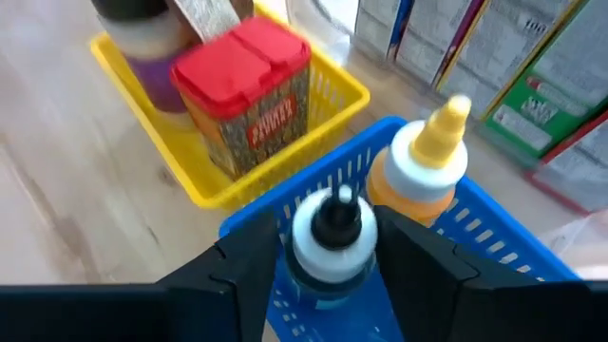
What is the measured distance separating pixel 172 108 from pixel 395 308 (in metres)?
0.180

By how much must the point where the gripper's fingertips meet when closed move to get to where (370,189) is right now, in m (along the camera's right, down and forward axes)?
(0.018, -0.010, 0.022)

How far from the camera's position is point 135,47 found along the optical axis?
163 mm

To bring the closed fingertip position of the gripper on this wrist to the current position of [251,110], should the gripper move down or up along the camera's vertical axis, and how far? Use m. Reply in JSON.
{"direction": "up", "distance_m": 0.047}

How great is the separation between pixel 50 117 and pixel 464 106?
28.6 centimetres

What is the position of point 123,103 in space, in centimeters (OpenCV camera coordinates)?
(-14.4, -5.4, 24.5)

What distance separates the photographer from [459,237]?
16.7cm

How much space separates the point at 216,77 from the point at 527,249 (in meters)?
0.162

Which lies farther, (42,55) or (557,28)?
(42,55)

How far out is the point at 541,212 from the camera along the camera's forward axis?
0.201 meters

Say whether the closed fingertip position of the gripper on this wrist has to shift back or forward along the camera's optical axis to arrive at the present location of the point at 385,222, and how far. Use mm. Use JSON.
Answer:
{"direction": "back", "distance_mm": 18}

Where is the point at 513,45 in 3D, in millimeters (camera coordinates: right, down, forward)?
(122, -72, 177)

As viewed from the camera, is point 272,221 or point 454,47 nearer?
point 272,221

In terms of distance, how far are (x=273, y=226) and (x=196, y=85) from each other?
0.279ft

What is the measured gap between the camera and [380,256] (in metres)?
0.097

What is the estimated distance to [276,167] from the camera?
156mm

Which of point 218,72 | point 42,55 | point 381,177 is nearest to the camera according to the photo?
point 381,177

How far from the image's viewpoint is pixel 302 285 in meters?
0.104

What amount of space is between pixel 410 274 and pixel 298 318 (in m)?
0.107

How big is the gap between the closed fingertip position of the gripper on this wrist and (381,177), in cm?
2.8

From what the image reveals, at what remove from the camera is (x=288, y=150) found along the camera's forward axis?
0.510ft

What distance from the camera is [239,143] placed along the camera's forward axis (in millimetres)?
163

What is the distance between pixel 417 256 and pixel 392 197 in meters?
0.046

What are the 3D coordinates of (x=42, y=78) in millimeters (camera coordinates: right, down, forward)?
(-221, -78, 259)

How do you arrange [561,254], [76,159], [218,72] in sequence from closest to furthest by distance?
1. [218,72]
2. [561,254]
3. [76,159]

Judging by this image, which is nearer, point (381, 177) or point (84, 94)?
point (381, 177)

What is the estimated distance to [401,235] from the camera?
81 mm
